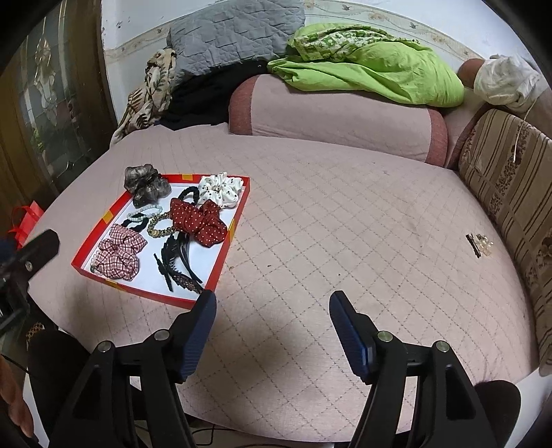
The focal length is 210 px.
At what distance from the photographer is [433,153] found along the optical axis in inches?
21.32

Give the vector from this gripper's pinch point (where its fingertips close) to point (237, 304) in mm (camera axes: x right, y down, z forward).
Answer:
(-43, 44, 114)

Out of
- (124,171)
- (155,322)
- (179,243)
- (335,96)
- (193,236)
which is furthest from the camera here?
(335,96)

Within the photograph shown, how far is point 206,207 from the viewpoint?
315 mm

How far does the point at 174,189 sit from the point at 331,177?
0.341m

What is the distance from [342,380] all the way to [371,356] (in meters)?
0.165

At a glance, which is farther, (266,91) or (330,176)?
(266,91)

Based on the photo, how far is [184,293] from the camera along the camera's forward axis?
245 mm

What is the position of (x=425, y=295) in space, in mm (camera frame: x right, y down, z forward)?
(223, 84, 241)

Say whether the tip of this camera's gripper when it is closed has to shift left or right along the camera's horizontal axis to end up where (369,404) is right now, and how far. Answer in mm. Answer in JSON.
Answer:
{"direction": "right", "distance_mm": 28}

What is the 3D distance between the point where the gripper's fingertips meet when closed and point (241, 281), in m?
0.146

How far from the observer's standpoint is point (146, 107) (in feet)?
2.170

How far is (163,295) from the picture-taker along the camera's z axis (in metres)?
0.223

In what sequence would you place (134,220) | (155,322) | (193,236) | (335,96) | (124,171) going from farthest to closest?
(335,96) > (124,171) > (134,220) > (193,236) > (155,322)

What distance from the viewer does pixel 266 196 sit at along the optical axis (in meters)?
0.398

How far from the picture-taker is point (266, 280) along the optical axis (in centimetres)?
27.0

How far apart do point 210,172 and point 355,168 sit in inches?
13.90

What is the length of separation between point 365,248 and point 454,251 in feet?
0.670

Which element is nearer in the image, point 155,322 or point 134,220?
point 155,322

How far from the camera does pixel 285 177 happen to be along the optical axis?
44.4 cm

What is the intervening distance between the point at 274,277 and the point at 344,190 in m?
0.256

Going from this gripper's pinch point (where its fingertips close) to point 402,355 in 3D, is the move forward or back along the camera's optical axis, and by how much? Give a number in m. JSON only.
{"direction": "back", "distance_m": 0.070}

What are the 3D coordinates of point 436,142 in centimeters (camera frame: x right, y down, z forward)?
(57.4, -33.3, 51.8)

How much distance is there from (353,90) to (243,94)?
370 millimetres

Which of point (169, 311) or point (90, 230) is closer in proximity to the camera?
point (169, 311)

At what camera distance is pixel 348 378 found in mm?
181

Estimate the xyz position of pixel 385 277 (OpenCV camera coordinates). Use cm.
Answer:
(16.2, 5.8, 26.9)
